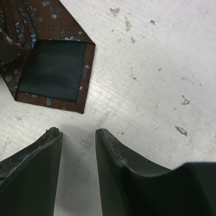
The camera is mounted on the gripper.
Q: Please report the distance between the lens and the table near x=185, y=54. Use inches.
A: about 6.6 in
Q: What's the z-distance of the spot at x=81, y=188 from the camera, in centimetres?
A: about 15.4 cm
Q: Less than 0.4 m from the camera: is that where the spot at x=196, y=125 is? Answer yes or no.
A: yes
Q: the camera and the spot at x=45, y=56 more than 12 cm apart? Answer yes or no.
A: yes
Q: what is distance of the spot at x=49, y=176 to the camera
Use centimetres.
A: about 9.7 cm
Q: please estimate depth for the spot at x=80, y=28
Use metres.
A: about 0.161 m
